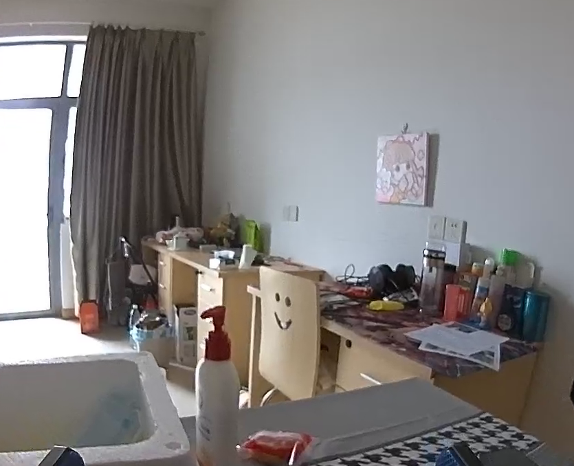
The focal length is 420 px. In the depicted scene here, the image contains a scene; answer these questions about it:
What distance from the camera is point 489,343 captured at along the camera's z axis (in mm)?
1033

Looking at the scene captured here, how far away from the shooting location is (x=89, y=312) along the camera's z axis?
10.120ft

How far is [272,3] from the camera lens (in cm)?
275.8

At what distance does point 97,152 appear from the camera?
11.212ft

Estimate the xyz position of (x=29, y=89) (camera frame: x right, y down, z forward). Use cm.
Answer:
(-227.7, -145.6, 322.2)

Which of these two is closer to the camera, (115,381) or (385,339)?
(115,381)

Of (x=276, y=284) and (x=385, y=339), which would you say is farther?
(x=276, y=284)

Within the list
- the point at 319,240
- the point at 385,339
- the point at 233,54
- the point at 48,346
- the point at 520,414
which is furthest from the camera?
the point at 233,54

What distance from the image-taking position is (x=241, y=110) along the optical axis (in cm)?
314.6

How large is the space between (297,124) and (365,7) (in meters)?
0.818

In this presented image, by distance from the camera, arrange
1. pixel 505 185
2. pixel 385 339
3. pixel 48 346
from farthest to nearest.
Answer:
pixel 48 346
pixel 505 185
pixel 385 339

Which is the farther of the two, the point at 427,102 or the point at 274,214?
the point at 274,214

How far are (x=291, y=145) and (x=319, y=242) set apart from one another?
66.3cm

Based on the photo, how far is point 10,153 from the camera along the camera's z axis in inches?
124.72

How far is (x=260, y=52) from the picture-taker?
2.909 meters

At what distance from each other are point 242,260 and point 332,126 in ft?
2.743

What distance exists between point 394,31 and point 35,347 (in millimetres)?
3011

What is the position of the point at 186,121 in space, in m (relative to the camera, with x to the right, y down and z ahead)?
(-0.906, -1.064, 3.804)

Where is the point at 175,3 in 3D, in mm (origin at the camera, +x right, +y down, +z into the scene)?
(-1020, -2328, 3661)

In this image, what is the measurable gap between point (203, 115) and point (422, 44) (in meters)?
2.650

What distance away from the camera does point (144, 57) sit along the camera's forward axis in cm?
356.8

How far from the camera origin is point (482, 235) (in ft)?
4.507

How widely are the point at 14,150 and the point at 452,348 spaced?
373.8 centimetres
